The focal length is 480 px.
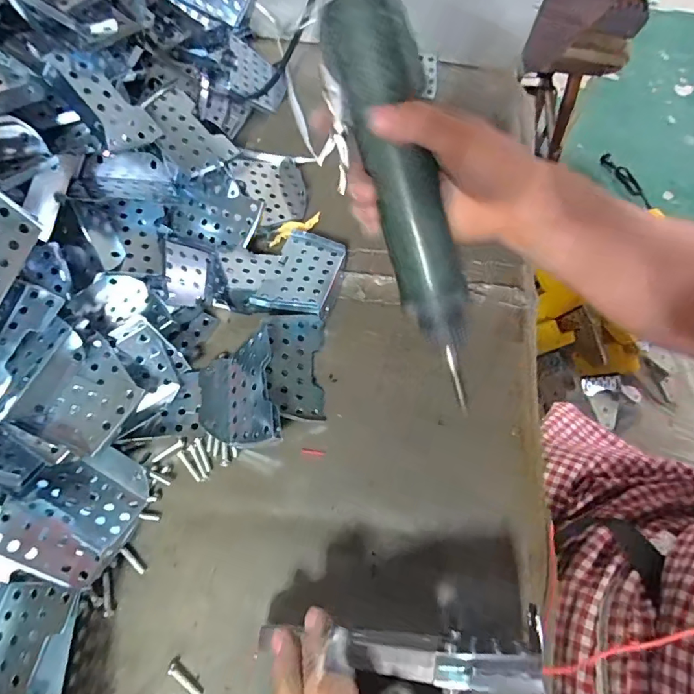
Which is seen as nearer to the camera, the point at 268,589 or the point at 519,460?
the point at 268,589

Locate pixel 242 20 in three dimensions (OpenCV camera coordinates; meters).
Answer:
(-0.099, -0.307, 0.446)

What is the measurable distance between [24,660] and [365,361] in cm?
24.7

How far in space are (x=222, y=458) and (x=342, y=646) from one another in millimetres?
134

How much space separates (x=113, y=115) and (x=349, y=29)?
0.17 meters

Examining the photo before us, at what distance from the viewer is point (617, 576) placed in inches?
13.80

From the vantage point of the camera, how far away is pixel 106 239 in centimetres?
33.6

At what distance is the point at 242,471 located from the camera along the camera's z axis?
11.75 inches

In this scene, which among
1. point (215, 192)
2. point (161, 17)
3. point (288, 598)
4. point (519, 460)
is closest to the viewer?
point (288, 598)

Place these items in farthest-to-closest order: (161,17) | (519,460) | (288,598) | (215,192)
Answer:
(161,17)
(215,192)
(519,460)
(288,598)

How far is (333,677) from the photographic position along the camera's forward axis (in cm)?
19.7

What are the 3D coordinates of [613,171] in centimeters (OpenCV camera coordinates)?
(93.6, -61.5, 166.7)

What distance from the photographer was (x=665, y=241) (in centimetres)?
31.8

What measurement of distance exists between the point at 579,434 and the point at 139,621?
424 millimetres

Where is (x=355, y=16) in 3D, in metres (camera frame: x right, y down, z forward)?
(0.005, -0.175, 0.251)

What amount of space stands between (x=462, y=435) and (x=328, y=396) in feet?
0.30

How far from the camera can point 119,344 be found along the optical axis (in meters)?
0.29

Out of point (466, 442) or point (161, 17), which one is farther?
point (161, 17)

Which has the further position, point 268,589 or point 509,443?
point 509,443

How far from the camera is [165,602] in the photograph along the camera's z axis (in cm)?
27.3

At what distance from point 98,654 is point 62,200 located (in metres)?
0.27

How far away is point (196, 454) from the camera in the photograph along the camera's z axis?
300 millimetres

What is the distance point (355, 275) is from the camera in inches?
13.87
